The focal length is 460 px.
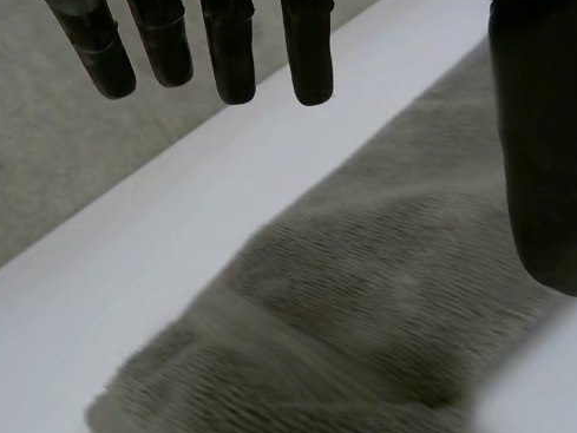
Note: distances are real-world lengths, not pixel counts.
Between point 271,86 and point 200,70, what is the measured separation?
0.112m

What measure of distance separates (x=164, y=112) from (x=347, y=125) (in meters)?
0.348

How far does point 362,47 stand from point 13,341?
0.551m

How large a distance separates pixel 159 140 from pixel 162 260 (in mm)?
340

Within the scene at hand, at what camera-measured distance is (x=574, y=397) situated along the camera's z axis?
0.588 ft

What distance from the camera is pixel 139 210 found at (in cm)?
52.7

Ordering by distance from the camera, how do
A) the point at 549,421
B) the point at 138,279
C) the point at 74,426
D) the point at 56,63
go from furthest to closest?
the point at 56,63 → the point at 138,279 → the point at 74,426 → the point at 549,421

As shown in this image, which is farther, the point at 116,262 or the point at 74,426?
the point at 116,262

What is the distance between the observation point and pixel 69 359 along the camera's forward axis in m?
0.345

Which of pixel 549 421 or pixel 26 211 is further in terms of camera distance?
pixel 26 211

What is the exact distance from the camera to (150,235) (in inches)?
17.91

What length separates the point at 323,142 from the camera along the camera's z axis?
0.440m

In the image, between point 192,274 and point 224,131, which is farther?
point 224,131

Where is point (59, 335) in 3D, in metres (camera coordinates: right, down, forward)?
(-0.183, 0.096, 0.379)

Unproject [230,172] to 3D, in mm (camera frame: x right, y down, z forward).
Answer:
(-60, -45, 486)

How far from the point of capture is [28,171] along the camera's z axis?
1.980ft

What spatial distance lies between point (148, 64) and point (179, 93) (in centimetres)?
6.1

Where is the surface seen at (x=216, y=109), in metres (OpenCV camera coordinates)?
(-0.112, -0.169, 0.735)

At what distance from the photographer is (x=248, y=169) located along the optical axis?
472mm

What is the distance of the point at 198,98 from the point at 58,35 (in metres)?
0.201

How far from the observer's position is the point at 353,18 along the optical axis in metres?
0.854

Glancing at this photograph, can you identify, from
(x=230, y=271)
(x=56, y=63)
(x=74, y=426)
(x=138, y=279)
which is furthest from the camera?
(x=56, y=63)

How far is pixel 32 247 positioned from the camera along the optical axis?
2.003 ft
